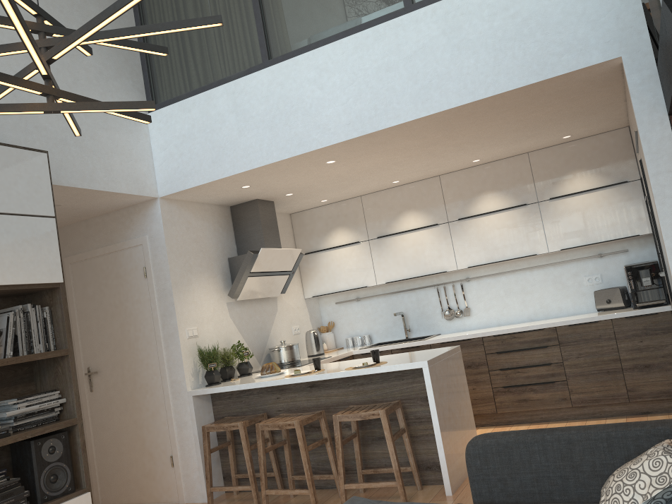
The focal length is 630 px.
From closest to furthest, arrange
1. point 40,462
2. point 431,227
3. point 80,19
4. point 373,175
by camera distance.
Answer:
1. point 40,462
2. point 80,19
3. point 373,175
4. point 431,227

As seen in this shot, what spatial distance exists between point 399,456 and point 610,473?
2.15 m

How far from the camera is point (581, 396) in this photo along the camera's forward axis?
17.4 feet

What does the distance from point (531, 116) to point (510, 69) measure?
787mm

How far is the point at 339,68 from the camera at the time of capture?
432 cm

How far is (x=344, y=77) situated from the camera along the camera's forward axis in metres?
4.30

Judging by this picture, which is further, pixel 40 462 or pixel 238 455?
pixel 238 455

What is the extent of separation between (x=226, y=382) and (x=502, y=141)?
2992mm

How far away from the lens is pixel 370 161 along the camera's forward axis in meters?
5.04

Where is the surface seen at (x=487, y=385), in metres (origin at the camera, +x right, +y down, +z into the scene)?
(1.37, 1.21, 5.66)

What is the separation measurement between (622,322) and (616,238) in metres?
0.75

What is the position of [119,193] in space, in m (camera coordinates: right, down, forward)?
(-1.61, -0.44, 4.65)

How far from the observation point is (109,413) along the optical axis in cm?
524

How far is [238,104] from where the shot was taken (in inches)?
185

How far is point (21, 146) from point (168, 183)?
58.4 inches

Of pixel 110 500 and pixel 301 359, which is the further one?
pixel 301 359

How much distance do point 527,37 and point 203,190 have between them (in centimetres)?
270

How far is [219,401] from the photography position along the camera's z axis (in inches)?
198

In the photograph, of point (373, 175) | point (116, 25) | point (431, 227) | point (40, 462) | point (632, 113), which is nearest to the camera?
point (40, 462)

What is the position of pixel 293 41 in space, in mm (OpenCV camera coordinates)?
(-311, -1532, 4539)

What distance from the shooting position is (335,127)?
4329 millimetres

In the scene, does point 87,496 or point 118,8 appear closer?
point 118,8

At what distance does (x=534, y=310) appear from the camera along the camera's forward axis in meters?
6.05
